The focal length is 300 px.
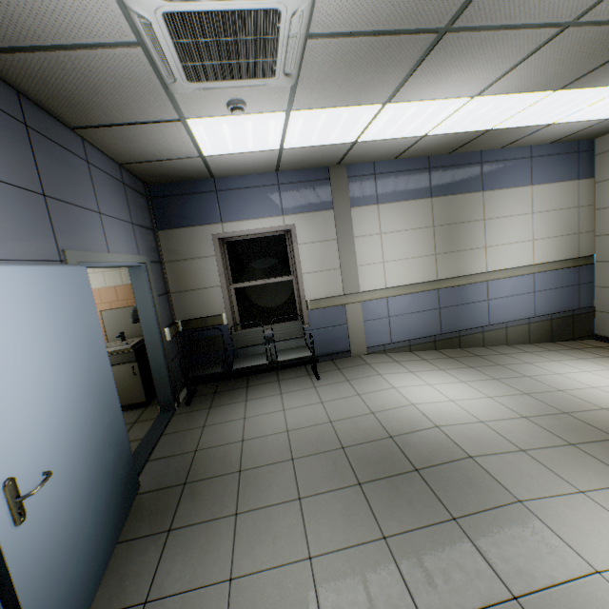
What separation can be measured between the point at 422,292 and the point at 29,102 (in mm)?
5530

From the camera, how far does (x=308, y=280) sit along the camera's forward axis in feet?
17.2

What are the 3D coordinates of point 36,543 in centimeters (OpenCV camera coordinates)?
(-130, 116, 148)

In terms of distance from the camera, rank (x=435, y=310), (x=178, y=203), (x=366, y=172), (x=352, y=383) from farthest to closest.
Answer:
1. (x=435, y=310)
2. (x=366, y=172)
3. (x=178, y=203)
4. (x=352, y=383)

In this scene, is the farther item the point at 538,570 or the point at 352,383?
the point at 352,383

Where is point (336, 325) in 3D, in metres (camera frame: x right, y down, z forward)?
(0.57, 0.38, 5.43)

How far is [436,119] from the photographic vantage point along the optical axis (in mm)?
3684

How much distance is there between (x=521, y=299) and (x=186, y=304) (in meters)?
6.24

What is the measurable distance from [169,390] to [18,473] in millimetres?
2910

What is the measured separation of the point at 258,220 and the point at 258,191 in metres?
0.45

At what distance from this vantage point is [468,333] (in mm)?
5820

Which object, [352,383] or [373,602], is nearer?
[373,602]

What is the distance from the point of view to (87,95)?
2285mm

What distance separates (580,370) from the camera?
15.0 feet

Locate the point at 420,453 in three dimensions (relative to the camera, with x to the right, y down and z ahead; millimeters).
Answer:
(1045, 1346, 2752)

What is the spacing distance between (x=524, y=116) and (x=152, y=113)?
4504mm

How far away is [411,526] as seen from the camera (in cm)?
205

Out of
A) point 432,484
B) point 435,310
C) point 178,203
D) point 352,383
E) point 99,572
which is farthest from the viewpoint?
point 435,310

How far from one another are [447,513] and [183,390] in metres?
3.92

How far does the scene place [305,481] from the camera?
2600mm

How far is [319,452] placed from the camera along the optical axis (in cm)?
296

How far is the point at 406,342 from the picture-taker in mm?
5652

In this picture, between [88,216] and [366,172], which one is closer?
[88,216]
